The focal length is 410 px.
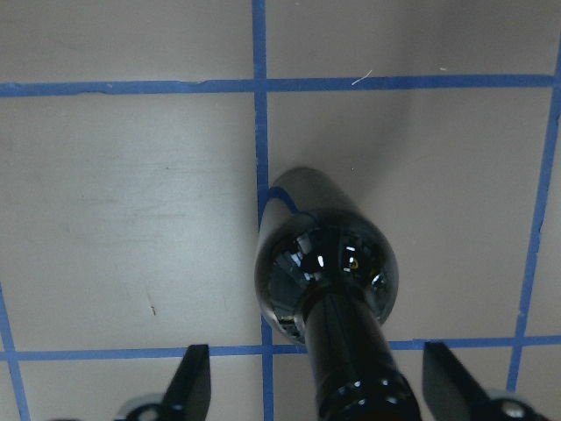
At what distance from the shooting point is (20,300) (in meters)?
0.362

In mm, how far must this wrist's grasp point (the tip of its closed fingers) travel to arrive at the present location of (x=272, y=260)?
52

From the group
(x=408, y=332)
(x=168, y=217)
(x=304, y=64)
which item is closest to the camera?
(x=304, y=64)

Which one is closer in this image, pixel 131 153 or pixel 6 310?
pixel 131 153

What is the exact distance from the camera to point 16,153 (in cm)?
32.8

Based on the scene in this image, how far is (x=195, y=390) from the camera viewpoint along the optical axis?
0.127m

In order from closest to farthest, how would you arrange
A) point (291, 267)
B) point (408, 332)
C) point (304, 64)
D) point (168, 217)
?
point (291, 267) → point (304, 64) → point (168, 217) → point (408, 332)

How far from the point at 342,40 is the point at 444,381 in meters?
0.260

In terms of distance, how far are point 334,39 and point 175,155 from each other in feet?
0.510

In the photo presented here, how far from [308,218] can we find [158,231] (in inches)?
7.50

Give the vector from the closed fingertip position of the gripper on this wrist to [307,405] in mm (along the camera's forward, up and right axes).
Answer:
(238, -134, 11)

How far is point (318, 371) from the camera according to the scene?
0.428 ft

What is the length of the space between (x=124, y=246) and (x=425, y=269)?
0.873ft

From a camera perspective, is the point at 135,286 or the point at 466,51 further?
the point at 135,286

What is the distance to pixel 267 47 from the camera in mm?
312

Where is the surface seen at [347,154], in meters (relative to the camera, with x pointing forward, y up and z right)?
(0.335, 0.045, 0.052)

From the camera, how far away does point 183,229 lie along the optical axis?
0.349 meters

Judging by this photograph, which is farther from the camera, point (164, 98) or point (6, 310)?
point (6, 310)

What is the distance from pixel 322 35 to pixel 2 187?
28.8cm

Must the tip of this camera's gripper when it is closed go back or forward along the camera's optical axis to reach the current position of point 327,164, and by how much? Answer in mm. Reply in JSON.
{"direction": "forward", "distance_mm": 176}

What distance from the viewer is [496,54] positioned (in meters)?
0.317

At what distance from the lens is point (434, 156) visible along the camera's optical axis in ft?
1.106

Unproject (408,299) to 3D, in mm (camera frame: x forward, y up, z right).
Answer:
(371, -82, 114)

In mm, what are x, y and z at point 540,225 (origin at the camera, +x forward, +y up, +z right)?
(355, -14, 225)

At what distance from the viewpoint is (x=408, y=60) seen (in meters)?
0.317

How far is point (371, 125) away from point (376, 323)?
8.42 inches

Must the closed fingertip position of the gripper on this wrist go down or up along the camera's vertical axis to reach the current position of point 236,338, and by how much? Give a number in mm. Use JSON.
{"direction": "down", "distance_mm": 62}
